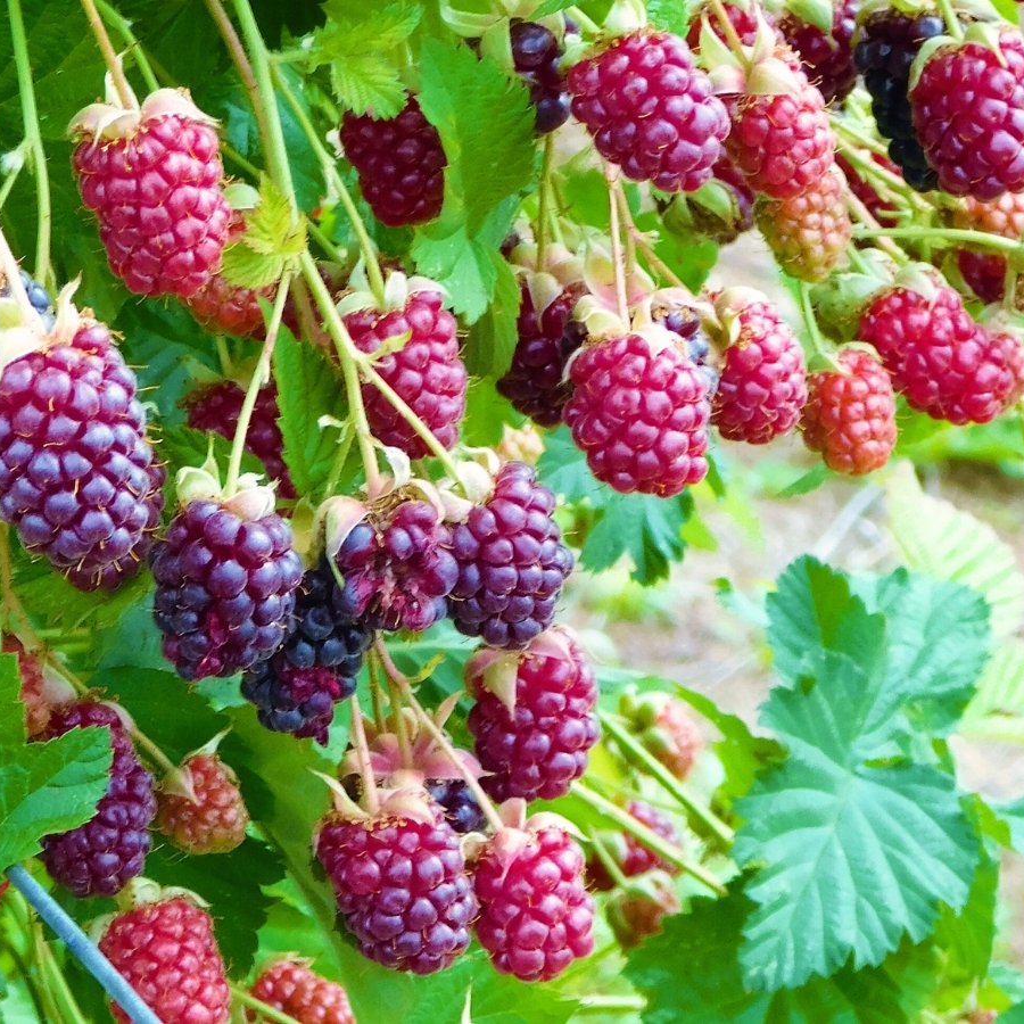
Question: I'd like to know which is nearer the camera: the surface at (602, 421) or the raspberry seen at (67, 454).
Answer: the raspberry seen at (67, 454)

Question: I'd like to know which is nearer the camera: the surface at (906, 808) or the surface at (423, 386).
Answer: the surface at (423, 386)

Question: Depth to the surface at (173, 756), please.
Answer: 37 cm

